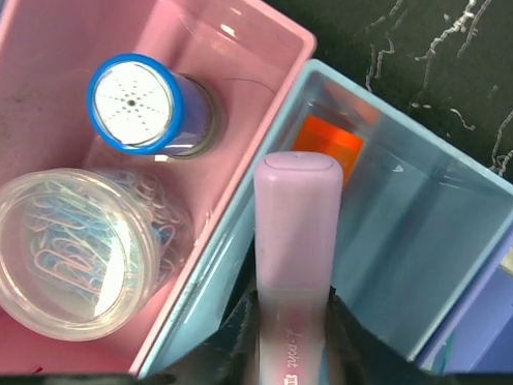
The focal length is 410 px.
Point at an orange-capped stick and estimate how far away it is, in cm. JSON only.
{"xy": [322, 138], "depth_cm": 16.0}
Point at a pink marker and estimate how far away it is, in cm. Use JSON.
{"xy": [297, 184], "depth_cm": 10.6}
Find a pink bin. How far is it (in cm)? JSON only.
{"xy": [28, 123], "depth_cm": 13.1}
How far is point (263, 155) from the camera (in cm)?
11.1
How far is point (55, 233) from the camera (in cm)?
14.2
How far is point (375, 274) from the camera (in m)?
0.189
